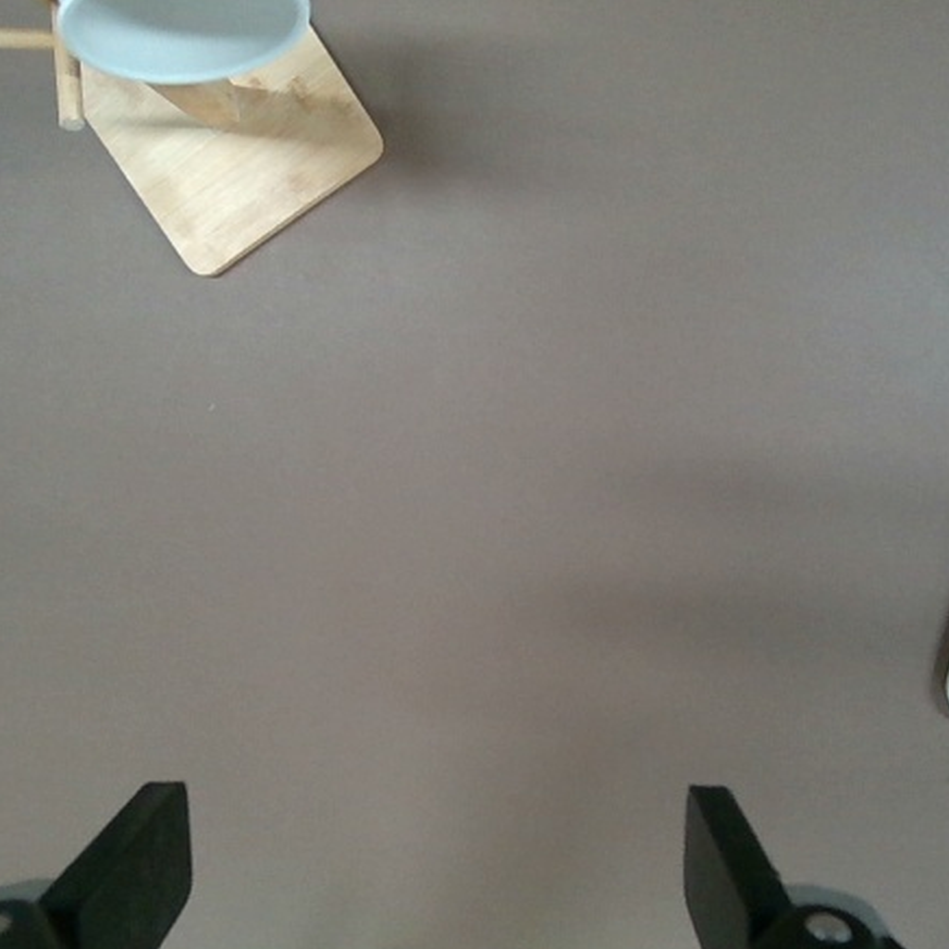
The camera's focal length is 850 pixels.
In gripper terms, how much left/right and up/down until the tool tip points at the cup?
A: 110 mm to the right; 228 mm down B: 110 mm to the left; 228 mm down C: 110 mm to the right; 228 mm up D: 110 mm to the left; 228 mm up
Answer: D
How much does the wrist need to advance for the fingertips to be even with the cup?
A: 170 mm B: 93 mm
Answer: A
